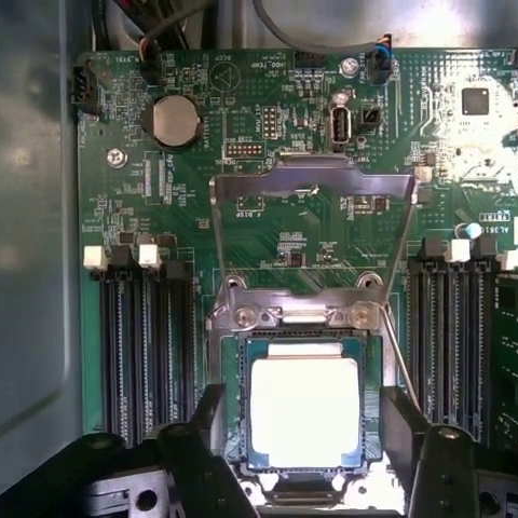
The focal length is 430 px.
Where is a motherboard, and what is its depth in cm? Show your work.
Location: (467, 157)
Edge pixels: (345, 57), (345, 469)
Size in pixels = 469 - 57 = 412 px
Physical size: about 16.5 cm
Distance = focal length * physical size / size in pixels = 430 * 16.5 / 412 = 17.2 cm
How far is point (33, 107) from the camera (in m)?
0.146
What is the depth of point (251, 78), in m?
0.172
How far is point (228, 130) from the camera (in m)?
0.173
